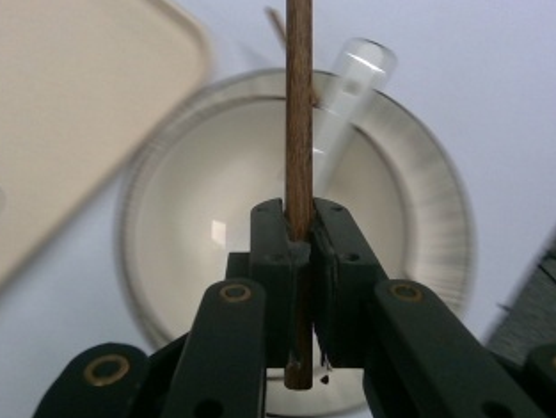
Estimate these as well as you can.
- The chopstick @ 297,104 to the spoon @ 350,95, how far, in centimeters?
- about 6.6cm
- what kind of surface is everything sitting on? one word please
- table
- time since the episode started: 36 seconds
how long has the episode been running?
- 36 seconds
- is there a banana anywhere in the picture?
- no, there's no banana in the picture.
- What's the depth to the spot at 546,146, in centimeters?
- about 25.3cm
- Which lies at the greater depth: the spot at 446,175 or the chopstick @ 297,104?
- the spot at 446,175
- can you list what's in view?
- a bowl, a spoon, wooden sticks, a beige tray, a gripper
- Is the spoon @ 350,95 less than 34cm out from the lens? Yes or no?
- yes
